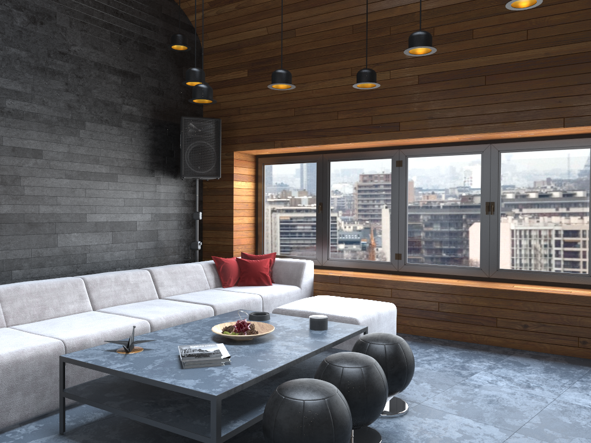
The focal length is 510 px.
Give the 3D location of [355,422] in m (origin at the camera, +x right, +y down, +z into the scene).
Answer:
(0.30, 1.02, 2.58)

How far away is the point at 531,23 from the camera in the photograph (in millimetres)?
4504

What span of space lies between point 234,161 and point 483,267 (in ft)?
10.2

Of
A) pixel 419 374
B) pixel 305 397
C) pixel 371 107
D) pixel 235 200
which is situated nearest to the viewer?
pixel 305 397

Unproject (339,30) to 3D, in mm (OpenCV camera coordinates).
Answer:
(474, -2043, 5496)

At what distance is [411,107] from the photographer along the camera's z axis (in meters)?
5.09

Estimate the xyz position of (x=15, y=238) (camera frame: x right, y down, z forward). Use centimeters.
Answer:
(-247, 16, 451)

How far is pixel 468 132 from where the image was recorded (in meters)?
4.80

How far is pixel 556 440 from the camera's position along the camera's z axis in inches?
109

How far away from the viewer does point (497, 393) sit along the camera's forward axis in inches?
137

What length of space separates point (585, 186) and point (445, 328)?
184 cm

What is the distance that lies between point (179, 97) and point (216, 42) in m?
0.86

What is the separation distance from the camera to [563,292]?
4.46m

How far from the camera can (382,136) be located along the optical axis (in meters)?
5.25

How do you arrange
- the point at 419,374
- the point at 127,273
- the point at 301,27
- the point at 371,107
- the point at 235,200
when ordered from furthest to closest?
the point at 235,200, the point at 301,27, the point at 371,107, the point at 127,273, the point at 419,374

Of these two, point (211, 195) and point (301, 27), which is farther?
point (211, 195)

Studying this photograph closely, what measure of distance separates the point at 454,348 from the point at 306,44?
3559mm

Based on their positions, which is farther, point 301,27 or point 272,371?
point 301,27

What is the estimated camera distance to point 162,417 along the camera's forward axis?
2446 millimetres

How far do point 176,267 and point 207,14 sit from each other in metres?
3.16

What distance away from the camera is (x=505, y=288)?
15.3 feet

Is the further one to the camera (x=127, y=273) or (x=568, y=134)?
(x=568, y=134)

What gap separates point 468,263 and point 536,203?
34.9 inches
